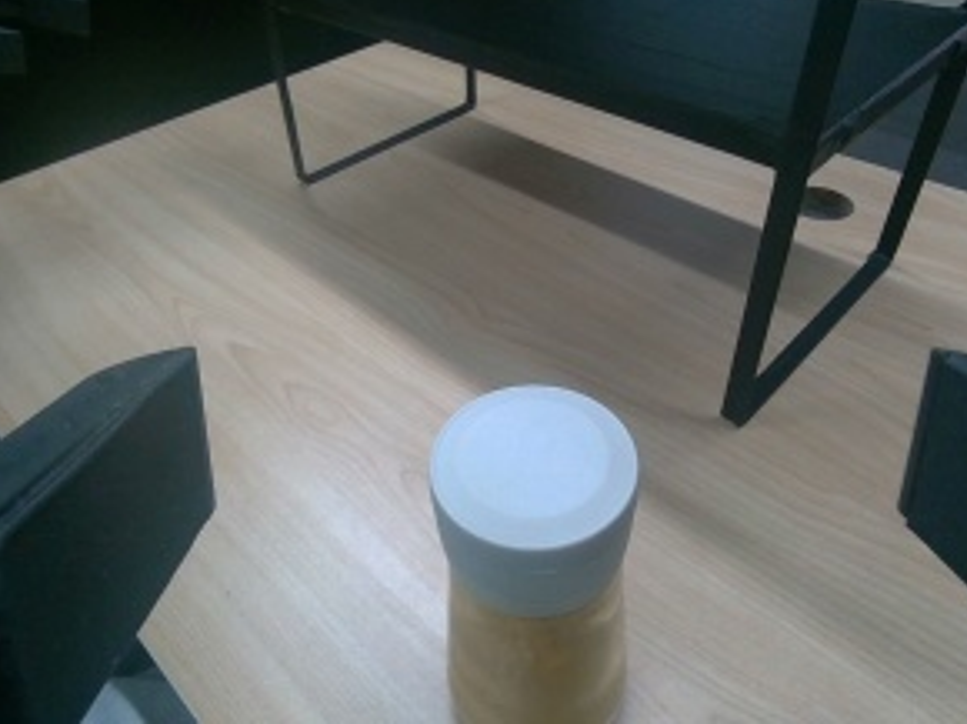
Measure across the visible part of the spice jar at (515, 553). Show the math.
True span: about 5.7 cm
Opposite edges: (445, 553), (625, 553)
Apparent span = 625 - 445 = 180 px
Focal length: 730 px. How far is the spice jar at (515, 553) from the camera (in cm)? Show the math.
Depth = focal length * true span / apparent span = 730 * 5.7 / 180 = 23.1 cm
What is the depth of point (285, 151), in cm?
78.3
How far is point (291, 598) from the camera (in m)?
0.38
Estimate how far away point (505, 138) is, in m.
0.78
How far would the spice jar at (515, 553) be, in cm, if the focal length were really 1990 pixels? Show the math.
Depth = focal length * true span / apparent span = 1990 * 5.7 / 180 = 63.0 cm
